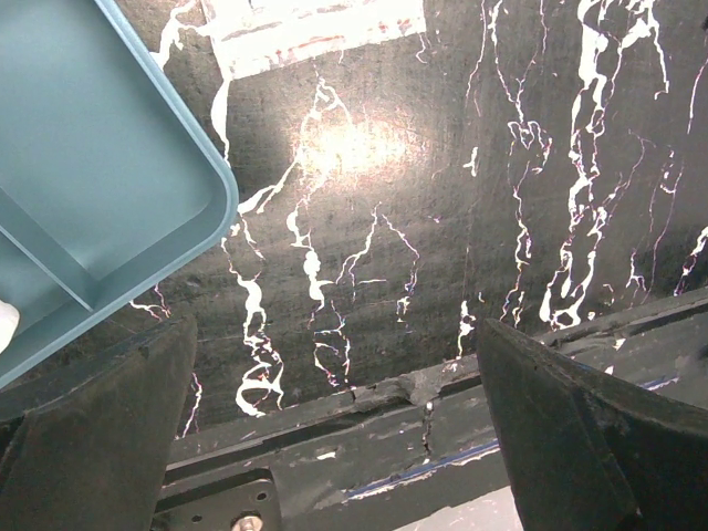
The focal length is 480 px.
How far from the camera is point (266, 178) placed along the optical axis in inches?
8.61

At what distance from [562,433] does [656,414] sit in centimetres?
2.3

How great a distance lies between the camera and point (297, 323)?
10.15 inches

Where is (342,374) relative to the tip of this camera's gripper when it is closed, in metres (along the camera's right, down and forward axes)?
(-0.001, 0.046, 0.136)

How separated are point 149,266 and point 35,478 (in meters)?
0.134

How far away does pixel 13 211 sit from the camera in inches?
6.98

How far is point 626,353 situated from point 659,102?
202mm

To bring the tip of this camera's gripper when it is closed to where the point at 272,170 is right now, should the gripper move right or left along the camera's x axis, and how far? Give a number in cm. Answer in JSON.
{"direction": "left", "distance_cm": 3.1}

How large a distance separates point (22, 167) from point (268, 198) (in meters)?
0.098

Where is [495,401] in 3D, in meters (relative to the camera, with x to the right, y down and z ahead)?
(0.040, 0.038, 0.135)

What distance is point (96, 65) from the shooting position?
17.4 cm

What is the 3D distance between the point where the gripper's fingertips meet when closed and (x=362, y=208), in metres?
0.106

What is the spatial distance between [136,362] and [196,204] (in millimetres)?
115

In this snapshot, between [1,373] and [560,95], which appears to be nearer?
[1,373]

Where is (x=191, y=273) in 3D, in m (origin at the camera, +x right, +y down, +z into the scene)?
(-0.077, 0.004, 0.224)

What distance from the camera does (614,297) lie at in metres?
0.350

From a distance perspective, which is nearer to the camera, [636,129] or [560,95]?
[560,95]

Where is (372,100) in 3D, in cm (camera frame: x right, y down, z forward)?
(0.8, -7.6, 22.2)

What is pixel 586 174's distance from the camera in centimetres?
29.0

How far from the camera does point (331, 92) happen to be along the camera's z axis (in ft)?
0.698

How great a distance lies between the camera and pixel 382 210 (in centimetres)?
24.8

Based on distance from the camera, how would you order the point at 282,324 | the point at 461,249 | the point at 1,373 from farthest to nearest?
the point at 461,249
the point at 282,324
the point at 1,373

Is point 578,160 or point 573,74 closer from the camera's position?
point 573,74

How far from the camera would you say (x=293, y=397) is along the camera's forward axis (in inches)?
10.97

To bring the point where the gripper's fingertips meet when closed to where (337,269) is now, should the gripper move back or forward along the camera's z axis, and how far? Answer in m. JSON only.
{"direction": "forward", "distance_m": 0.104}

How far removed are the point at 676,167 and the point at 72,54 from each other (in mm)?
346

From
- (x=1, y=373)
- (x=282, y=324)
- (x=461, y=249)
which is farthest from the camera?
(x=461, y=249)
